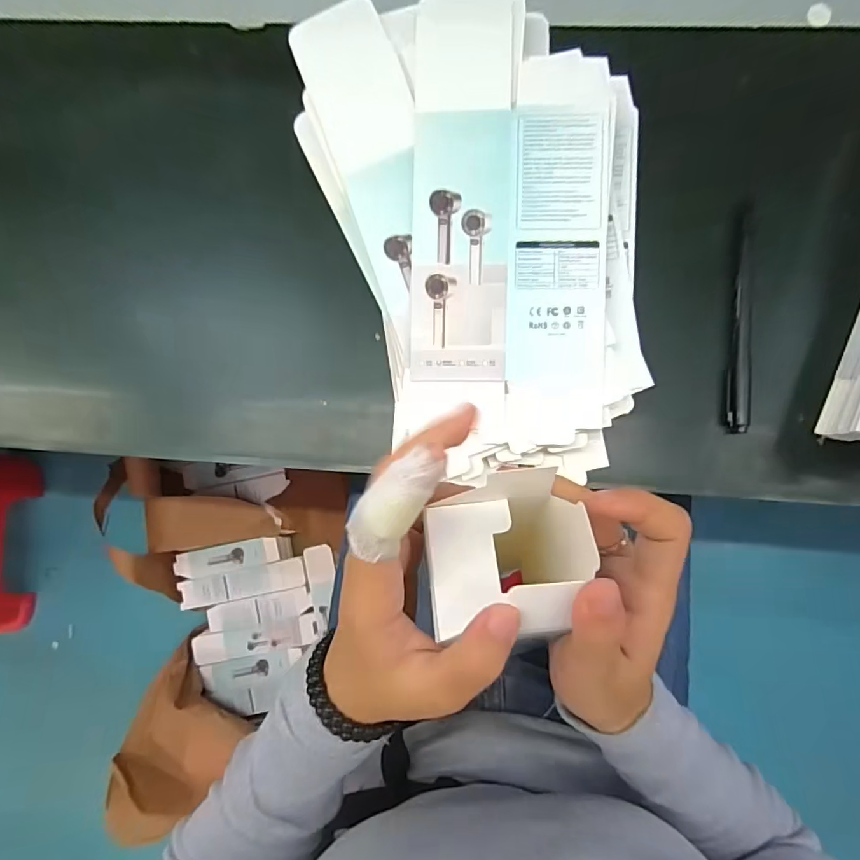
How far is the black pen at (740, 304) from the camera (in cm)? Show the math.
Edges: (746, 203), (736, 434)
Actual span parallel to the image plane: about 15.0 cm
Apparent span = sqrt((746 - 736)^2 + (434 - 203)^2) = 231 px
Focal length: about 500 px
Depth = focal length * actual span / apparent span = 500 * 15.0 / 231 = 32.5 cm
